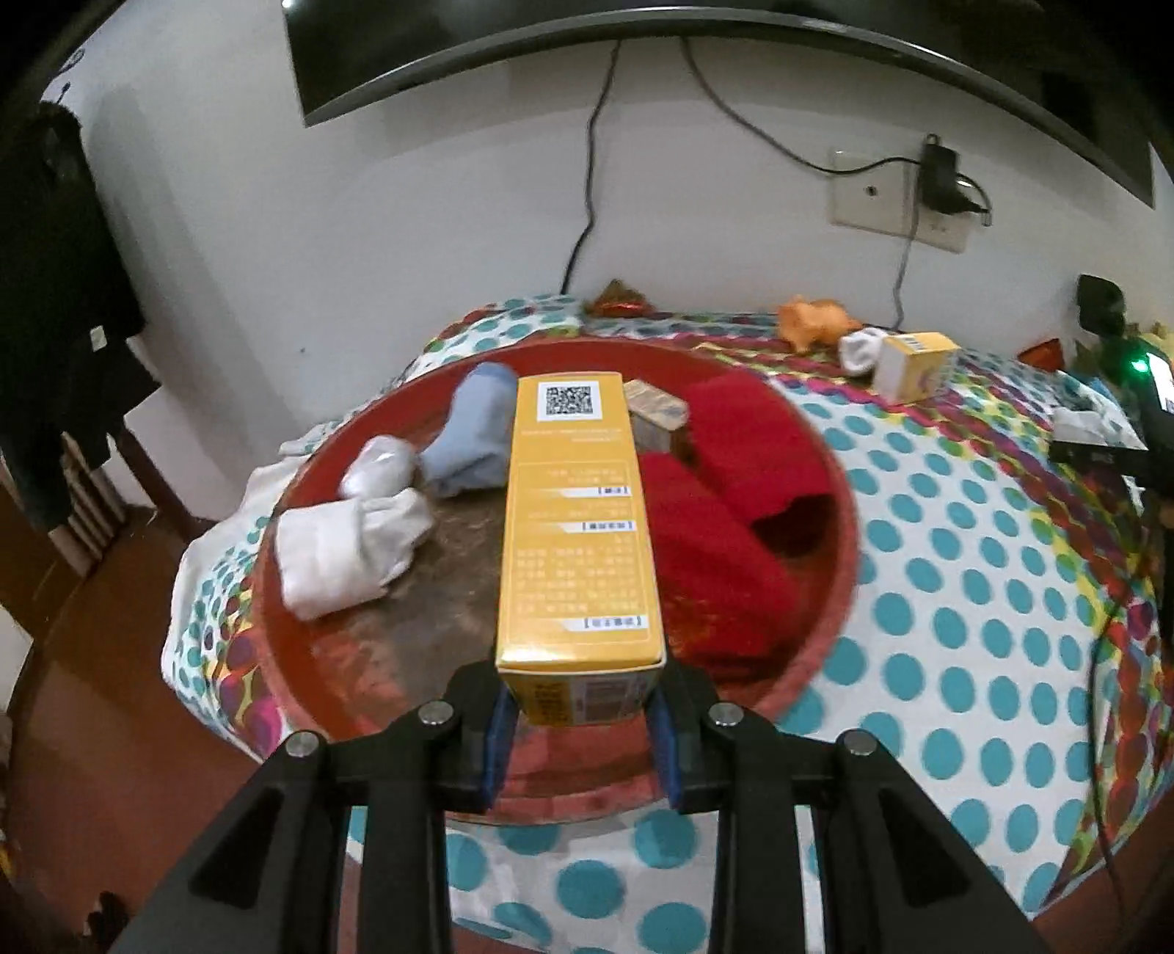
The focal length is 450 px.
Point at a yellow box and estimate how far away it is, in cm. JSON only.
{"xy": [580, 637], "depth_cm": 7.7}
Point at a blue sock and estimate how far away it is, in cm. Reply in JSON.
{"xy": [467, 455], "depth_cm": 24.7}
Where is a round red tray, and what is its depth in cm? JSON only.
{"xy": [340, 674], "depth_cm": 19.5}
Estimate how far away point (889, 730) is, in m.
0.141
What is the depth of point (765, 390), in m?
0.235
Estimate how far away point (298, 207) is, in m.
0.428
